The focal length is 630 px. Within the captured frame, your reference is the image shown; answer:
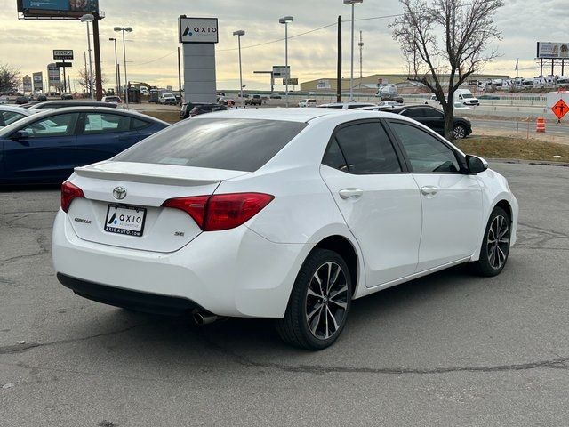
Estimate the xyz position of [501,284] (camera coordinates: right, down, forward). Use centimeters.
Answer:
(212, 69, 616)

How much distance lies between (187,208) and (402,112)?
23.3 metres

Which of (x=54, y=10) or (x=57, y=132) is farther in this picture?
(x=54, y=10)

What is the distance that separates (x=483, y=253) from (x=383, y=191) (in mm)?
1940

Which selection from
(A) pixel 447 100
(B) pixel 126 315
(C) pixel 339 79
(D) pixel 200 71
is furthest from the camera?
(D) pixel 200 71

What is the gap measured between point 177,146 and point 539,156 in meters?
18.6

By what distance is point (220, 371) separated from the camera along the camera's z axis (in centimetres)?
403

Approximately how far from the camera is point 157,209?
3.92m

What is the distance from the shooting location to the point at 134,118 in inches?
476

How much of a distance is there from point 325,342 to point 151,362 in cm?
119

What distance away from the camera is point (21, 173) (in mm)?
11156

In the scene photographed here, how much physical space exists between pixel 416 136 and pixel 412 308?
59.5 inches

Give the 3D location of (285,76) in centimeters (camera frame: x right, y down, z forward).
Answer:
(11, -1088, 4994)

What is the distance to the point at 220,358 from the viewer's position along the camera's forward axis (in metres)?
4.25

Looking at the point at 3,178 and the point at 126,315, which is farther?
the point at 3,178

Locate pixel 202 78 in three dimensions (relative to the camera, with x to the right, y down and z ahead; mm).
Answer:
(-6948, -11379, 53281)

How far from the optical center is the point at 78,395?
12.0ft

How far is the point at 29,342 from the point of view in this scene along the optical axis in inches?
177

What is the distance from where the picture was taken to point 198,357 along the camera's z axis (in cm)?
427

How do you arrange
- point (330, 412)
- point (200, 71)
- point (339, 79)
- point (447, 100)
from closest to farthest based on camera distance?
point (330, 412)
point (447, 100)
point (339, 79)
point (200, 71)

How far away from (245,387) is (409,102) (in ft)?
245

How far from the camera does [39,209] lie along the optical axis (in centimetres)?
984
